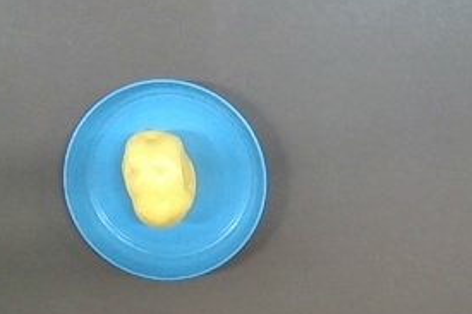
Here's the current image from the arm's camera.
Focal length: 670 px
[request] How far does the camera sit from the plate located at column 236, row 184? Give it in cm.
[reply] Approximately 64.8cm.
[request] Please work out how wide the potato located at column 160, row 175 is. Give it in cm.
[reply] I'd put it at 6.6cm.
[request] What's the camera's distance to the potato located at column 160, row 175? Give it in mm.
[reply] Estimated at 605mm.
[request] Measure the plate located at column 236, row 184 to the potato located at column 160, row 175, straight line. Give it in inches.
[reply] Roughly 3.1in.
